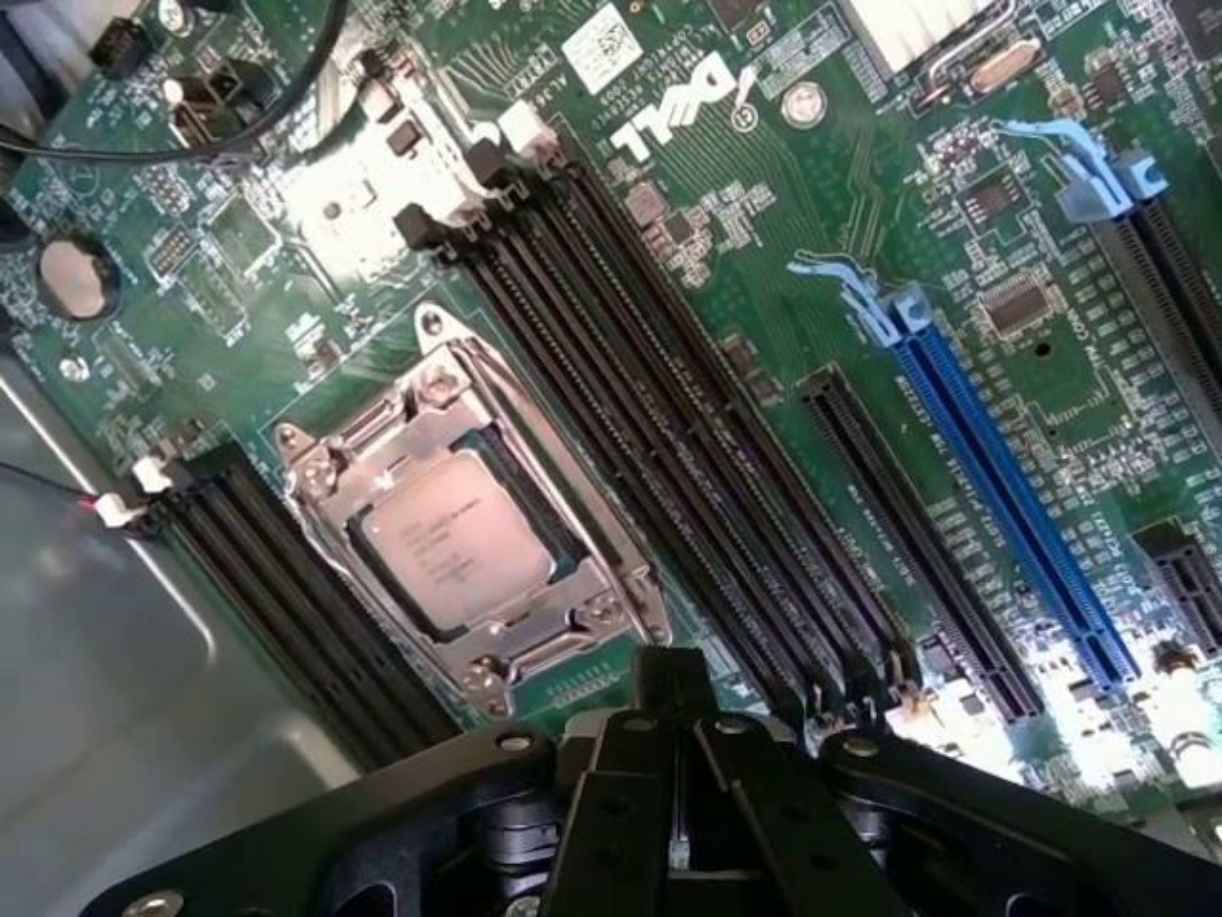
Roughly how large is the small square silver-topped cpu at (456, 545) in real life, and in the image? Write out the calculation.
True span ≈ 3.9 cm
Edge pixels: (413, 480), (497, 606)
Span in pixels = √((497 - 413)² + (606 - 480)²) = 151 px
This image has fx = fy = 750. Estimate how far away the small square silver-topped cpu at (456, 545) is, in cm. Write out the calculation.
Distance from the camera = focal length · true span / span in pixels = 750 · 3.9 / 151 = 19.4 cm
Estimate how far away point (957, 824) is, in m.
0.088
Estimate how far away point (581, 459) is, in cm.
18.1
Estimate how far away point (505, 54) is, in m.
0.154
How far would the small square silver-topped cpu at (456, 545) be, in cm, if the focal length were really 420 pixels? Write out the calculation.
Distance from the camera = focal length · true span / span in pixels = 420 · 3.9 / 151 = 10.8 cm
